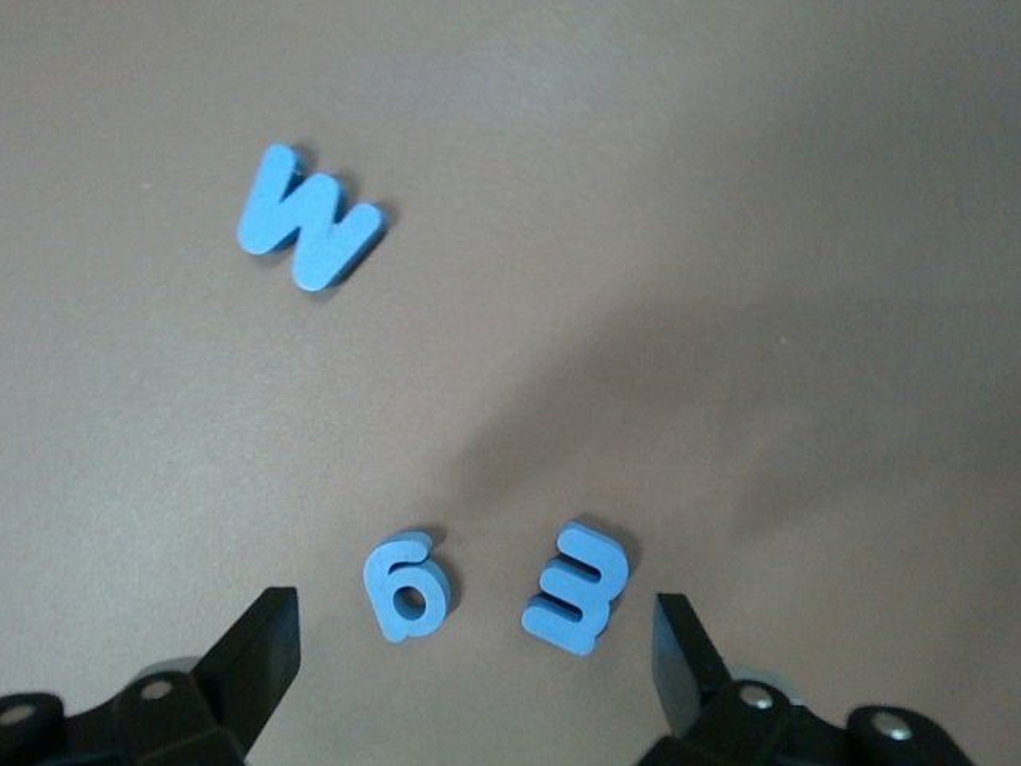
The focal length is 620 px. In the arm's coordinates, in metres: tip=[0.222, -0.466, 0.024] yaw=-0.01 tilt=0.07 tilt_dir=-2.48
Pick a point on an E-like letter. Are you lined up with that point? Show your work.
E-like letter: pixel (575, 586)
Going straight down, the gripper lands at: (489, 571)
Error right in the image ~ 0.027 m
Error up in the image ~ -0.002 m
Image right, in the arm's axes = (cos(yaw), sin(yaw)) = (cos(-0.01), sin(-0.01)) = (1.000, -0.010)
Image up, in the arm's axes = (-sin(yaw), cos(yaw)) = (0.010, 1.000)
Move = error right * image right + error up * image up = 0.027 * (1.000, -0.010) + (-0.002) * (0.010, 1.000) = (0.027, -0.002) m
Target = tip + move = (0.222, -0.466) + (0.027, -0.002) = (0.249, -0.468) m
Length of the move = sqrt(0.027**2 + (-0.002)**2) = 0.027 m
Lined up (within 0.02 m)? 0.027 >= 0.02, so no
